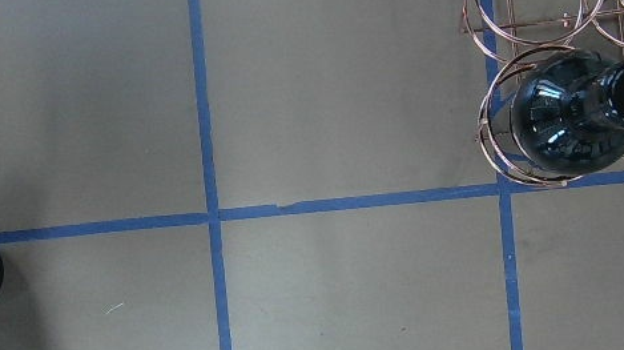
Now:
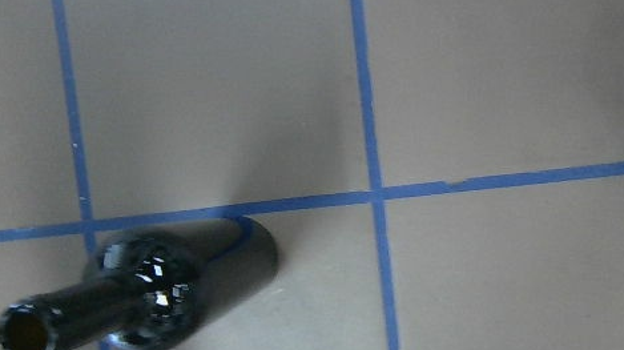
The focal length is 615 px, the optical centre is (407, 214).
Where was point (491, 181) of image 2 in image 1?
[317, 205]
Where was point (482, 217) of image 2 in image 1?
[309, 237]
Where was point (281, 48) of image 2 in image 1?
[126, 78]
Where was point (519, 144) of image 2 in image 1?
[343, 171]
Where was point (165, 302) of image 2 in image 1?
out of view
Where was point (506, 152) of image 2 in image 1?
[331, 178]
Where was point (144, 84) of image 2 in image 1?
out of view
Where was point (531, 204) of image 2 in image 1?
[353, 226]
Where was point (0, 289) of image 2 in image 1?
out of view
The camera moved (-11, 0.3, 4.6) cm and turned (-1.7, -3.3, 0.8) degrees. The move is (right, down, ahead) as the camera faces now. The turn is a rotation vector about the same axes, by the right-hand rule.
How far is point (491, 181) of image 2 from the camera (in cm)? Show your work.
In image 1: (317, 205)
Lens distortion: small
With the camera's turn undone = (317, 205) rotated by (1.7, 3.3, -0.8) degrees = (353, 188)
Shift in x = 353 − 491 = -138 px
Pixels from centre = 353 − 407 = -54 px
Depth = (focal length × move right − pixels from centre × move ahead) / shift = (615 × (-11) − (-54) × 4.6) / (-138) = (-6765 − (-248.4)) / (-138) = -6516.6 / (-138) = 47.2 cm
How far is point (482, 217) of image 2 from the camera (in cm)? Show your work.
In image 1: (309, 237)
Lens distortion: small
With the camera's turn undone = (309, 237) rotated by (1.7, 3.3, -0.8) degrees = (345, 220)
Shift in x = 345 − 482 = -137 px
Pixels from centre = 345 − 407 = -62 px
Depth = (focal length × move right − pixels from centre × move ahead) / shift = (615 × (-11) − (-62) × 4.6) / (-137) = (-6765 − (-285.2)) / (-137) = -6479.8 / (-137) = 47.3 cm
